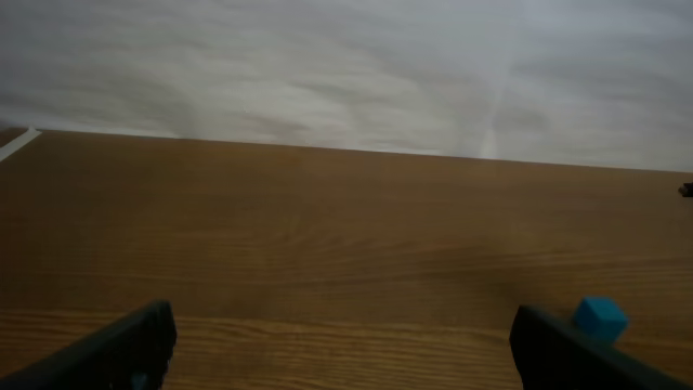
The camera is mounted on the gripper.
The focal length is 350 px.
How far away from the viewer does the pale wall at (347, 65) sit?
56.7 centimetres.

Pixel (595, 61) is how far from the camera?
55.8 centimetres.

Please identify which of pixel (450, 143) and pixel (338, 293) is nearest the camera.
Pixel (338, 293).

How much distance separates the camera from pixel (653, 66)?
56.2 centimetres.

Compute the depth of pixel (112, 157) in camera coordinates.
54.6 centimetres.

